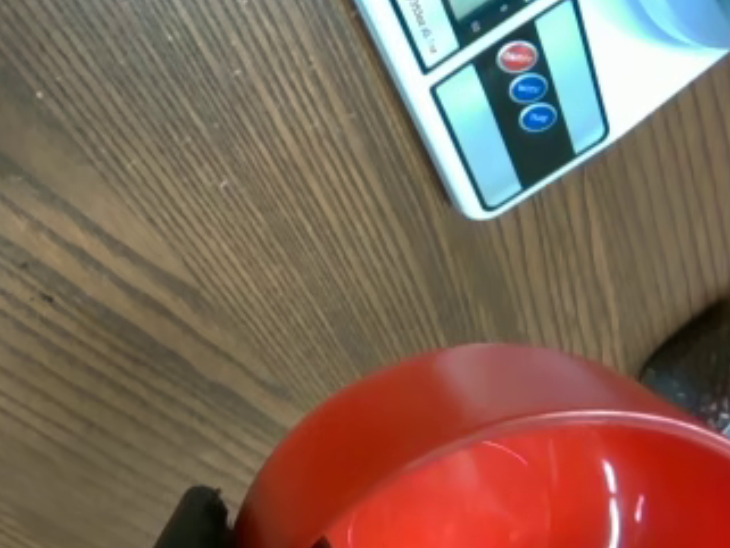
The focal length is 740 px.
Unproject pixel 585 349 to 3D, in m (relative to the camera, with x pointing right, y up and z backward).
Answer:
(0.118, -0.041, -0.424)

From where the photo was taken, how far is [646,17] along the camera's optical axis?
0.889 ft

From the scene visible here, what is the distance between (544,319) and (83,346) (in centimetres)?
23.3

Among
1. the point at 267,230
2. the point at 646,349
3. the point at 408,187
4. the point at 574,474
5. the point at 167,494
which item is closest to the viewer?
the point at 574,474

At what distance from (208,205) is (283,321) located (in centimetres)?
6.7

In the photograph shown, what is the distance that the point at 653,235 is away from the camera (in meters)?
0.396

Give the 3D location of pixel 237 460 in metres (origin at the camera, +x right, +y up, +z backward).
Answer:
(-0.058, -0.084, -0.330)

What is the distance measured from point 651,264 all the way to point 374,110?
0.695ft

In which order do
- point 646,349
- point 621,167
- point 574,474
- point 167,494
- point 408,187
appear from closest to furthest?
point 574,474
point 408,187
point 167,494
point 621,167
point 646,349

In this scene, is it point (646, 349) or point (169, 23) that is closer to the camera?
point (169, 23)

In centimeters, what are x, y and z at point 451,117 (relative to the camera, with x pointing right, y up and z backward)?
(2.9, 5.4, -26.3)

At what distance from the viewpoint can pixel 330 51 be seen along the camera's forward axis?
242mm

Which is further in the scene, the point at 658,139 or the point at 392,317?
the point at 658,139

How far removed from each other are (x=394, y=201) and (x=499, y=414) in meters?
0.227

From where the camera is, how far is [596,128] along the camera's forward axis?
0.295 meters

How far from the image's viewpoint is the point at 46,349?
24.7 cm

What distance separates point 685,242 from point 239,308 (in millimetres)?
254

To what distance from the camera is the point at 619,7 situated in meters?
0.263

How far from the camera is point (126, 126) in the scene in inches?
8.63

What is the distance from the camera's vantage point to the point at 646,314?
43.6 cm

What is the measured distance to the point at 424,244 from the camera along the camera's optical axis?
0.315 meters

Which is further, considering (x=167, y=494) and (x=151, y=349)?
(x=167, y=494)
